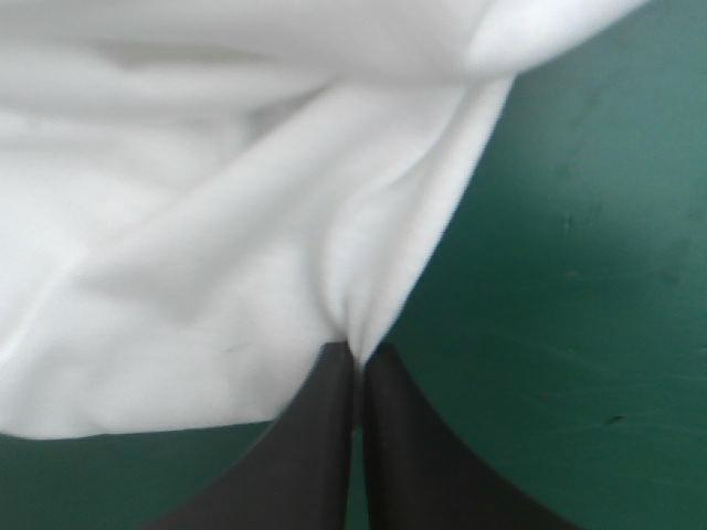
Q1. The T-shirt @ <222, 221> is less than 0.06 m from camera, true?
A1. no

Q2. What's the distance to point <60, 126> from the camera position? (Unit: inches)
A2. Point <60, 126> sits about 5.0 in away.

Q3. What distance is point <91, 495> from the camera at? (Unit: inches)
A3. Its depth is about 7.0 in.

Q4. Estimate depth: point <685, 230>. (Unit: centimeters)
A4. Close to 12.3 cm.

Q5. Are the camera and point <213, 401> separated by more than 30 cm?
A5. no

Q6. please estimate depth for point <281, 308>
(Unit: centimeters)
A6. Roughly 13.3 cm.

